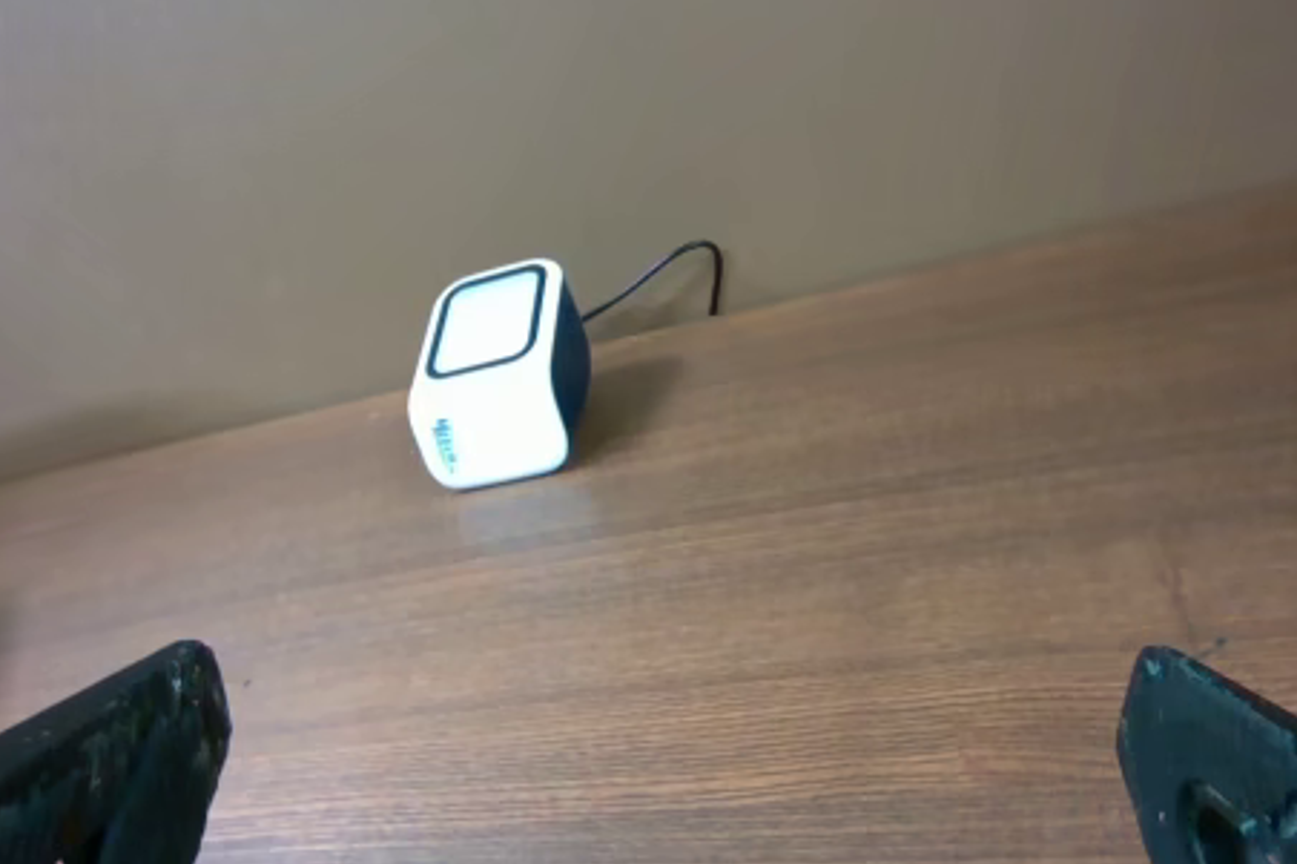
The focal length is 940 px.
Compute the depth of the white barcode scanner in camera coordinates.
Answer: 20.5 in
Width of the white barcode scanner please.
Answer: 4.2 in
